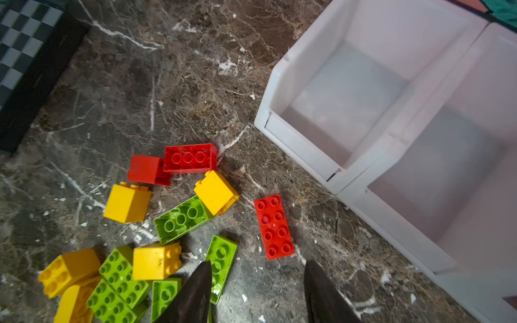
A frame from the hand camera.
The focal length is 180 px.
Sweeping across the picture rightward, which of the red studded plastic brick at pixel (279, 248) or the green brick at pixel (180, 220) gets touched last?
[1] the red studded plastic brick
[2] the green brick
[1]
If this photo were mirrored horizontally, would the green brick at pixel (180, 220) appear to the left or right of the red studded plastic brick at pixel (279, 248)?
[1] right
[2] left
[1]
